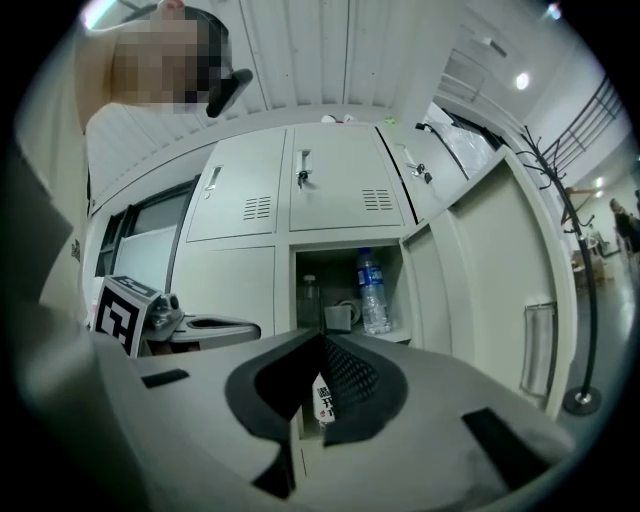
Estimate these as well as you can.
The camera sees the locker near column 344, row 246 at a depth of 32.2 cm.
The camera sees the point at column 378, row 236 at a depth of 30.9 cm.
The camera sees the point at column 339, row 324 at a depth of 32.0 cm.
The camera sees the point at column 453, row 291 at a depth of 17.2 cm.
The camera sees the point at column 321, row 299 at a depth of 48.5 cm.
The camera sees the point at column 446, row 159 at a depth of 38.1 cm.
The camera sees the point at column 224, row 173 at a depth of 38.6 cm.
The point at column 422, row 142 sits 40.0 cm from the camera.
